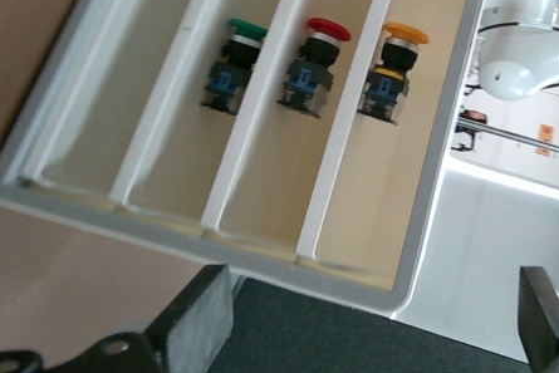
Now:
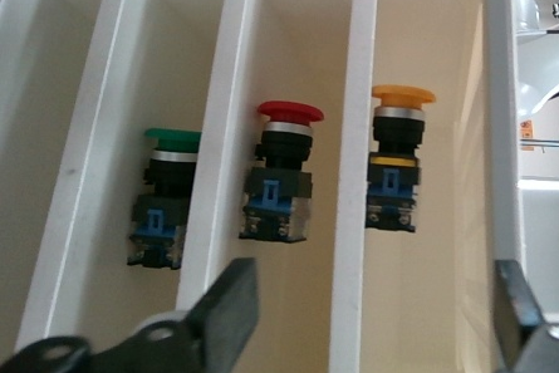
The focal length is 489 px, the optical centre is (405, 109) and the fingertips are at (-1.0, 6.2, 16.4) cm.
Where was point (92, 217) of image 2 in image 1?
[189, 65]
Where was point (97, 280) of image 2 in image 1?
[184, 106]
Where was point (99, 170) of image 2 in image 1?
[200, 36]
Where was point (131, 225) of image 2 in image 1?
[208, 79]
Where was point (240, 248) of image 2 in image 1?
[278, 111]
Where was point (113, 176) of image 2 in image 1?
[206, 42]
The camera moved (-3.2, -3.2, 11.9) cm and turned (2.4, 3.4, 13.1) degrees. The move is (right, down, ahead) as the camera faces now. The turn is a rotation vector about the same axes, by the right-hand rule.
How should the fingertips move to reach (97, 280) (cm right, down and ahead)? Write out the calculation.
Same point in image 1: (184, 106)
Lens distortion: small
With the camera's turn undone = (184, 106) rotated by (-2.4, -3.4, -13.1) degrees = (155, 182)
Disparity in y = 182 - 280 = -98 px
Pixels from centre = 182 - 109 = 73 px
Depth = (focal length · move down - pixels from centre · move ahead) / disparity = (489 · (-3.2) - 73 · 11.9) / (-98) = (-1564.8 - 868.7) / (-98) = -2433.5 / (-98) = 24.8 cm
Right of the camera ≈ -15.9 cm
Down from the camera ≈ 8.8 cm
Offset = (right, down, depth) - fingertips = (-15.9, 8.8, 24.8) - (-1.0, 6.2, 16.4) = (-14.9, 2.6, 8.4) cm
Between the fingers? no
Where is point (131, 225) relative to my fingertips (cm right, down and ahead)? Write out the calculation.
Same point in image 1: (208, 79)
Lens distortion: small
With the camera's turn undone = (208, 79) rotated by (-2.4, -3.4, -13.1) degrees = (174, 149)
Disparity in y = 149 - 225 = -76 px
Pixels from centre = 149 - 109 = 40 px
Depth = (focal length · move down - pixels from centre · move ahead) / disparity = (489 · (-3.2) - 40 · 11.9) / (-76) = (-1564.8 - 476) / (-76) = -2040.8 / (-76) = 26.9 cm
Right of the camera ≈ -15.3 cm
Down from the camera ≈ 6.4 cm
Offset = (right, down, depth) - fingertips = (-15.3, 6.4, 26.9) - (-1.0, 6.2, 16.4) = (-14.3, 0.2, 10.5) cm
Between the fingers? no
